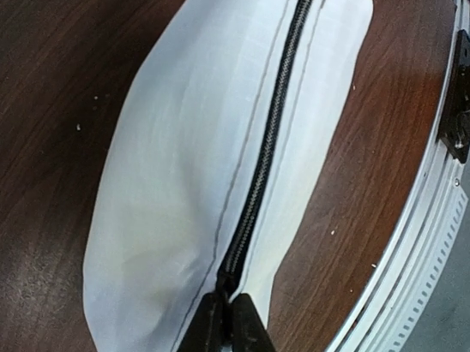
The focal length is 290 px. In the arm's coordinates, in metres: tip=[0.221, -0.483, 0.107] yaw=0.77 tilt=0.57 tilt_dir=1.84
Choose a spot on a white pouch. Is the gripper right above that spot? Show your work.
White pouch: at (207, 110)
Spot straight below the gripper: (226, 306)
Gap right in the image ≈ -0.009 m
Gap up in the image ≈ 0.066 m
Image right, in the arm's axes = (cos(yaw), sin(yaw)) = (cos(0.77), sin(0.77)) = (0.718, 0.696)
Image up, in the arm's axes = (-sin(yaw), cos(yaw)) = (-0.696, 0.718)
Move = gap right × image right + gap up × image up = -0.009 × (0.718, 0.696) + 0.066 × (-0.696, 0.718) = (-0.052, 0.041) m
New position = tip + move = (0.221, -0.483) + (-0.052, 0.041) = (0.169, -0.442) m
Distance to move = √((-0.052)² + 0.041²) = 0.066 m
Lined up (within 0.02 m)? 0.066 ≥ 0.02, so no
